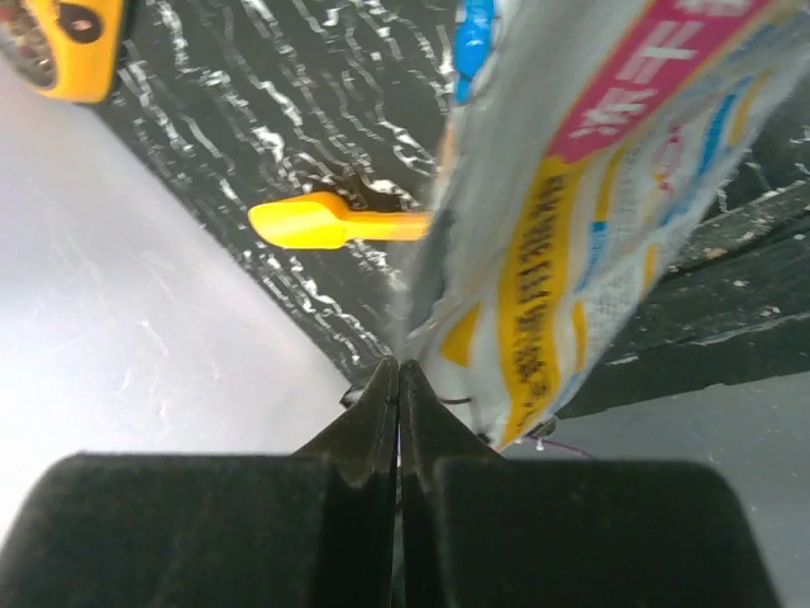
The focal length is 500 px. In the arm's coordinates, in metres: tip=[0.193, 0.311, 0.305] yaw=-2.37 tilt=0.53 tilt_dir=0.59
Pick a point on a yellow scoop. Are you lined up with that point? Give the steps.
Yellow scoop: at (317, 221)
Spot straight below the gripper: (623, 75)
Offset right in the picture ≈ -0.242 m
Offset up in the picture ≈ -0.168 m
Picture right, in the arm's axes = (cos(yaw), sin(yaw)) = (cos(-2.37), sin(-2.37)) = (-0.717, -0.697)
Picture up, in the arm's axes = (-sin(yaw), cos(yaw)) = (0.697, -0.717)
Move = offset right × picture right + offset up × picture up = -0.242 × (-0.717, -0.697) + (-0.168) × (0.697, -0.717) = (0.056, 0.289) m
Goal = tip + move = (0.193, 0.311) + (0.056, 0.289) = (0.249, 0.600) m
Length of the move = √(0.056² + 0.289²) = 0.294 m
Lined up (within 0.02 m)? 0.294 ≥ 0.02, so no
